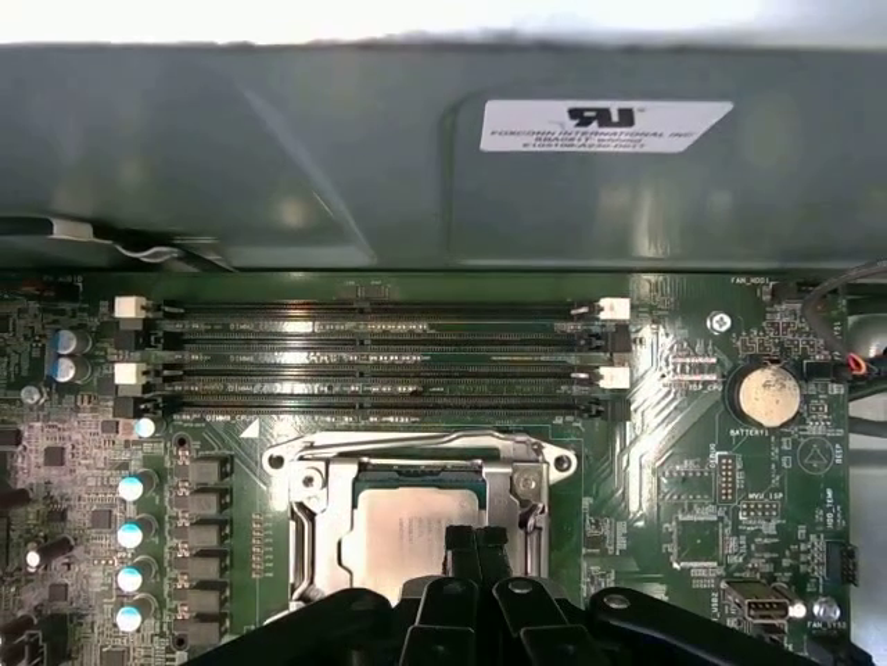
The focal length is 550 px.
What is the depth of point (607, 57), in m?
0.057
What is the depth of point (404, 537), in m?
0.173
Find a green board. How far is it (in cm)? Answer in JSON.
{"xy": [688, 498], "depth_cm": 18.1}
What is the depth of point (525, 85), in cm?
6.3
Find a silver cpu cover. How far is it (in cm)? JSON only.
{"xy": [377, 498], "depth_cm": 17.4}
